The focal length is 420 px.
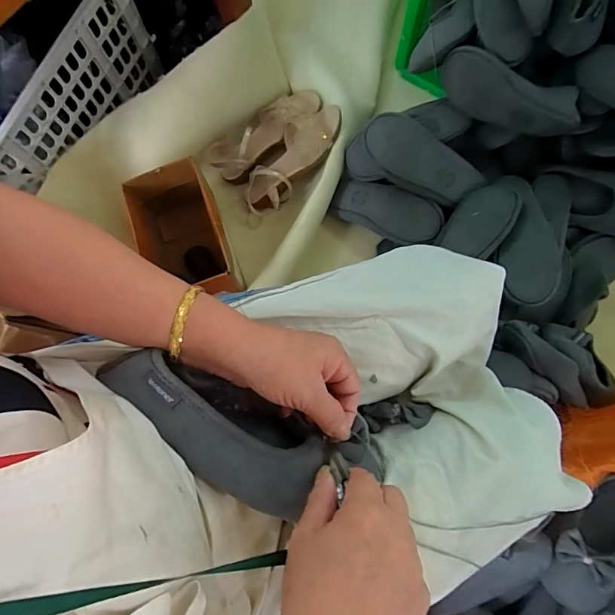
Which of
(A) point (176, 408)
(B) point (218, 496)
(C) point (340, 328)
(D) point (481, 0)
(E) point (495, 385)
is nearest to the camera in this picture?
(A) point (176, 408)

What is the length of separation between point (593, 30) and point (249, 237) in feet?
2.177

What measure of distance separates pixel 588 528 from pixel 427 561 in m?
0.483

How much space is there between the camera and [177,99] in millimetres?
781

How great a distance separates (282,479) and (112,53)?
83.3cm

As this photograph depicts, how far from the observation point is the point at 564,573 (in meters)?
0.593

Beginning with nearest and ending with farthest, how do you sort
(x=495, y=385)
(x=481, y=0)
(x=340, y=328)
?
1. (x=340, y=328)
2. (x=495, y=385)
3. (x=481, y=0)

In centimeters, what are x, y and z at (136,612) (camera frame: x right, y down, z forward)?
(-8.7, 15.5, 21.4)

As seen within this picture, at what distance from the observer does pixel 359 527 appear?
0.252m

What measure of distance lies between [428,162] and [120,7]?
609 millimetres

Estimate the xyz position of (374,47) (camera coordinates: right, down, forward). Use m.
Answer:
(0.139, -0.542, 0.882)

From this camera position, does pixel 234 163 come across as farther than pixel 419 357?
Yes

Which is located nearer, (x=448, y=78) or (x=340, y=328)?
(x=340, y=328)

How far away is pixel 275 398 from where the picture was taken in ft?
1.023

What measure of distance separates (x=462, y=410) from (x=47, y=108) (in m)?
0.788

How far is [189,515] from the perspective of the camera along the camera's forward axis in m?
0.282

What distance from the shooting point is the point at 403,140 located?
2.398 ft

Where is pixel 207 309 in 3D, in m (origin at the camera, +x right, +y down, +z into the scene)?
(-0.073, 0.001, 0.308)

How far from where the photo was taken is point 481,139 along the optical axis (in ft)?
2.558

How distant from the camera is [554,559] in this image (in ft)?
1.981

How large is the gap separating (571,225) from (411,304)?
590 mm

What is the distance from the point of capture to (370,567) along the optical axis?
242mm
